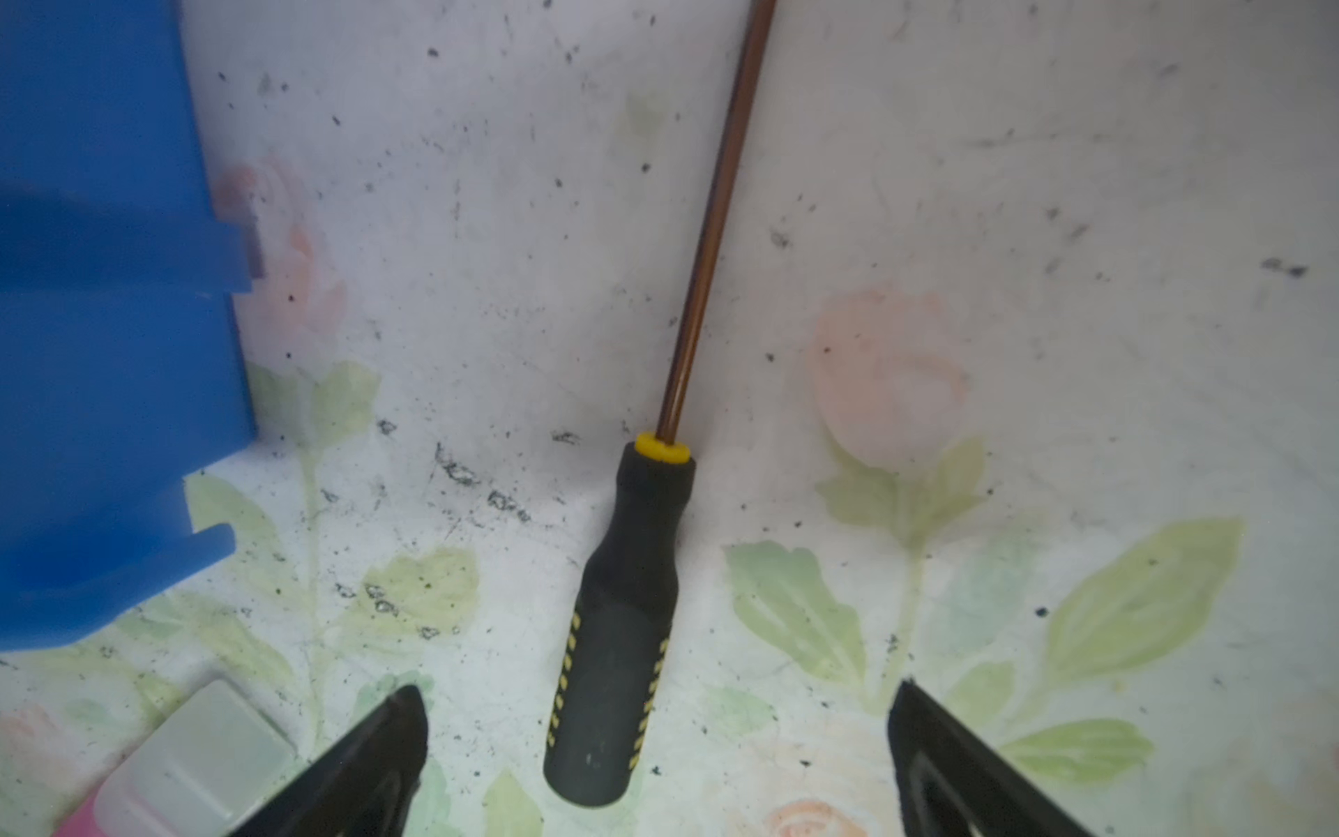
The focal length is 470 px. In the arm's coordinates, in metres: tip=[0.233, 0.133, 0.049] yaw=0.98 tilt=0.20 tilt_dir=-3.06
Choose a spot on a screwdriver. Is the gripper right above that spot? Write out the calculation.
Screwdriver: pixel (630, 579)
Spot straight below the gripper: (674, 620)
Offset right in the image: about -0.011 m
Offset up in the image: about 0.011 m
Image right, in the arm's axes = (cos(yaw), sin(yaw)) = (cos(0.98), sin(0.98)) = (0.557, 0.830)
Image up, in the arm's axes = (-sin(yaw), cos(yaw)) = (-0.830, 0.557)
Move = offset right * image right + offset up * image up = -0.011 * (0.557, 0.830) + 0.011 * (-0.830, 0.557) = (-0.015, -0.003) m
Goal = tip + move = (0.233, 0.133) + (-0.015, -0.003) = (0.218, 0.130) m
Distance to move = sqrt((-0.015)^2 + (-0.003)^2) = 0.015 m
Lined up (within 0.02 m)? 0.015 < 0.02, so yes
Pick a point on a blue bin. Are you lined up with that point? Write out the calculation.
Blue bin: pixel (123, 376)
Spot straight below the gripper: (674, 620)
Offset right in the image: about -0.119 m
Offset up in the image: about 0.056 m
Image right, in the arm's axes = (cos(yaw), sin(yaw)) = (cos(0.98), sin(0.98)) = (0.557, 0.830)
Image up, in the arm's axes = (-sin(yaw), cos(yaw)) = (-0.830, 0.557)
Move = offset right * image right + offset up * image up = -0.119 * (0.557, 0.830) + 0.056 * (-0.830, 0.557) = (-0.113, -0.068) m
Goal = tip + move = (0.233, 0.133) + (-0.113, -0.068) = (0.120, 0.065) m
Distance to move = sqrt((-0.113)^2 + (-0.068)^2) = 0.132 m
Lined up (within 0.02 m)? 0.132 >= 0.02, so no
